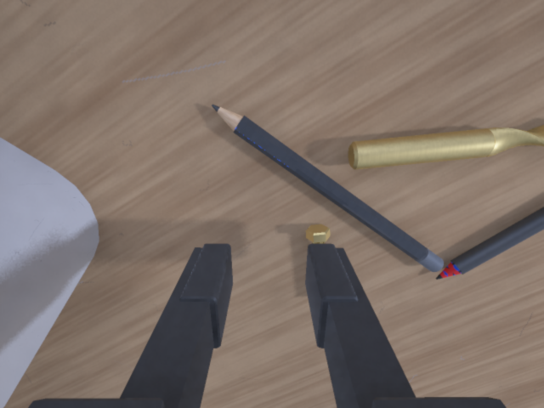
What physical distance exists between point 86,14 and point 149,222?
8.0 cm

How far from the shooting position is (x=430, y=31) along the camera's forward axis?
0.304 ft

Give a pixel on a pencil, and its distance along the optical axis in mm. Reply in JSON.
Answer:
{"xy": [328, 188], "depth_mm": 106}

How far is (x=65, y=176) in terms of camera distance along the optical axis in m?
0.112

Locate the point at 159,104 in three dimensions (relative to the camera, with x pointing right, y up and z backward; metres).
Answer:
(-0.044, 0.039, -0.101)

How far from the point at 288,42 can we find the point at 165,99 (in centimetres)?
5.1

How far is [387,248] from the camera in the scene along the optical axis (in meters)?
0.126

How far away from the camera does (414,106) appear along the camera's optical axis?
102mm

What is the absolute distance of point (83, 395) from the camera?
165mm

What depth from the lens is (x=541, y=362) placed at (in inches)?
6.09

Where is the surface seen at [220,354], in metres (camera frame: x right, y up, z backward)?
(-0.030, -0.087, -0.152)

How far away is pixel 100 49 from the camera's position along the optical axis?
9.4 centimetres

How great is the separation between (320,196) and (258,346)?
9.6cm

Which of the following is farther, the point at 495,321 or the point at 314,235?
the point at 495,321

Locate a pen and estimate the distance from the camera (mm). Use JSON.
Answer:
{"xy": [495, 245], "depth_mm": 117}

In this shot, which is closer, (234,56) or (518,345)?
(234,56)

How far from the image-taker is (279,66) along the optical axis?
0.317 ft

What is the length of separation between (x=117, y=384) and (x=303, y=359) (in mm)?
116

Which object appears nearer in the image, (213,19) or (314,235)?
(213,19)
